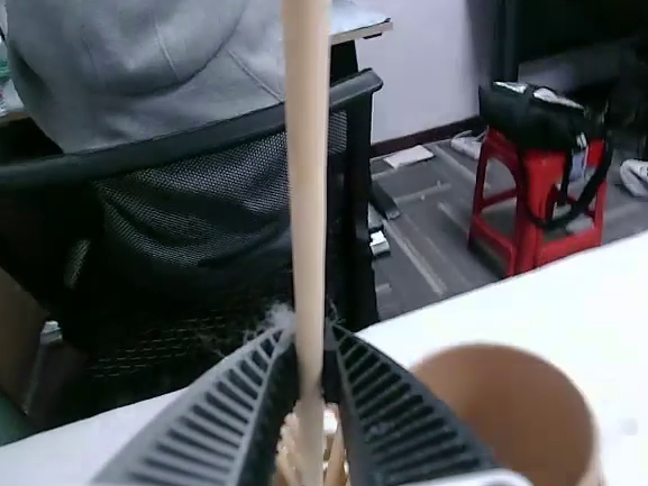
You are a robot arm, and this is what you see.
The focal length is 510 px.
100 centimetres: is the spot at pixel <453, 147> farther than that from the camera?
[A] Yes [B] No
[A]
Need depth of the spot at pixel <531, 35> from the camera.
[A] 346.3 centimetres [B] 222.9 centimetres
[B]
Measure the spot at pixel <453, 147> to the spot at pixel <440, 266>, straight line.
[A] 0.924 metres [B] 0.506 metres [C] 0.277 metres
[A]
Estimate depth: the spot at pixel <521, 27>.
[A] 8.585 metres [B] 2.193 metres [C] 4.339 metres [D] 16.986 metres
[B]
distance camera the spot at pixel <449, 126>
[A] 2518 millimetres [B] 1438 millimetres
[A]
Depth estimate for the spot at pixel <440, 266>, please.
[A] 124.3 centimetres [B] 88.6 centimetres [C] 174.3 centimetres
[C]
